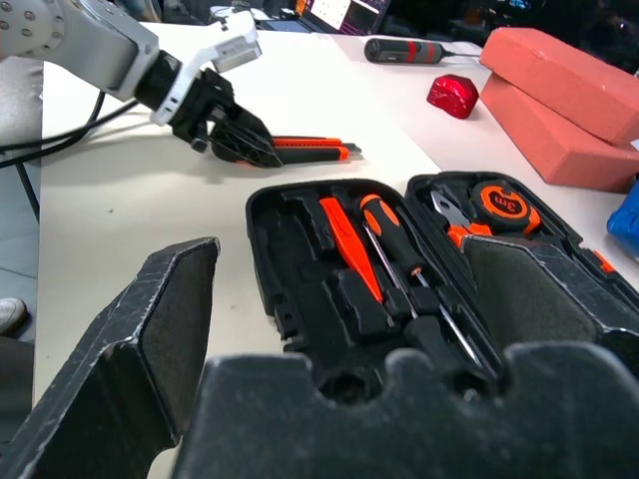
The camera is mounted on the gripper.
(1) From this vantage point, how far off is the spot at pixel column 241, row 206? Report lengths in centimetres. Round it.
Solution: 33
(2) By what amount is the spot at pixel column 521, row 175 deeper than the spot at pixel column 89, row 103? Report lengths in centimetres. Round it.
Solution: 7
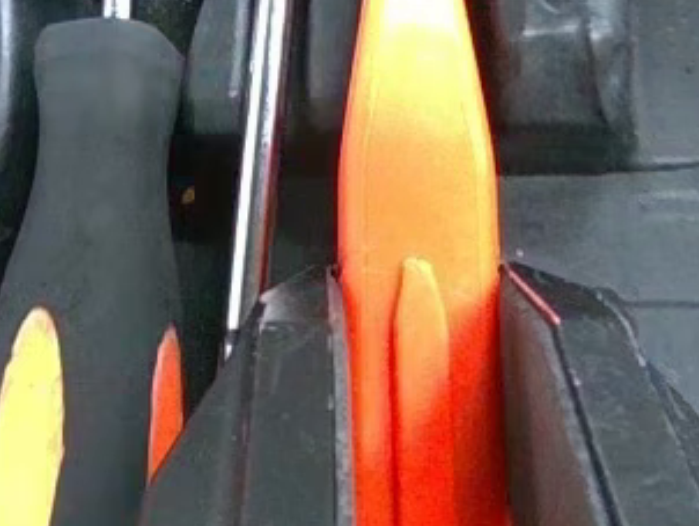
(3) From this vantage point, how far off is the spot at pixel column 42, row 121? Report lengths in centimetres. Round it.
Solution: 11
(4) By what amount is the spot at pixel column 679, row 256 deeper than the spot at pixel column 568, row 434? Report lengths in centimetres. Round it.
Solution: 5
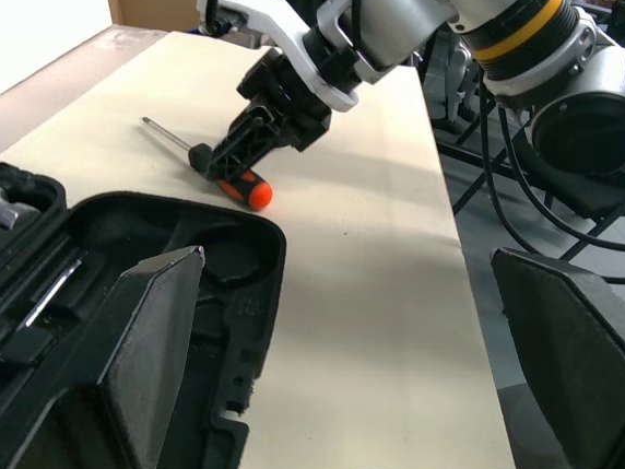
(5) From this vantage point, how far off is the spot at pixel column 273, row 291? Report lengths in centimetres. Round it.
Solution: 24
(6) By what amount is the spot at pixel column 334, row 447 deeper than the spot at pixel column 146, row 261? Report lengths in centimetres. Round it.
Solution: 11
